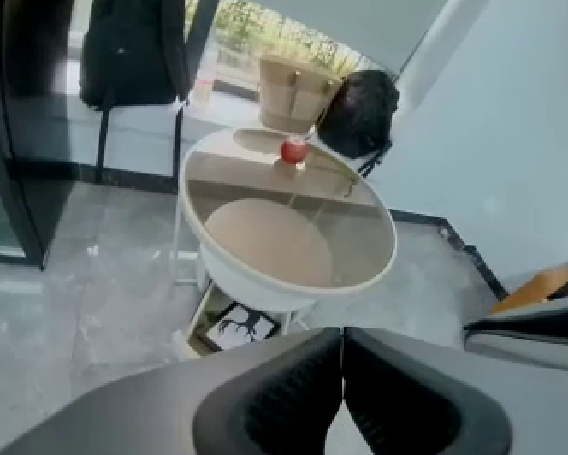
How far back from the lens is the red apple @ (x=293, y=154)?
Relative to the camera, the red apple @ (x=293, y=154) sits at a depth of 76.2 centimetres.

Which one is more in the foreground, the round white-rimmed table @ (x=293, y=291) or the spot at (x=425, y=132)?
Between the round white-rimmed table @ (x=293, y=291) and the spot at (x=425, y=132), the one closer to the camera is the round white-rimmed table @ (x=293, y=291).

Given 100 centimetres, is the spot at (x=519, y=264) nearer the camera than that? Yes or no?
no

distance from camera to the spot at (x=385, y=348)?
Looking through the camera, the spot at (x=385, y=348) is about 8.4 centimetres away.

Quick one: depth of the spot at (x=171, y=182)?
Judging by eye, the spot at (x=171, y=182) is 113.5 centimetres from the camera.

Could you tell me how far apart the round white-rimmed table @ (x=293, y=291) and the red apple @ (x=293, y=154) really are?
Taking depth into account, the round white-rimmed table @ (x=293, y=291) and the red apple @ (x=293, y=154) are 42.6 centimetres apart.

Which of the spot at (x=416, y=50) or the spot at (x=476, y=62) is the shorter distance from the camera?
In the comparison between the spot at (x=416, y=50) and the spot at (x=476, y=62), the closer to the camera is the spot at (x=476, y=62).

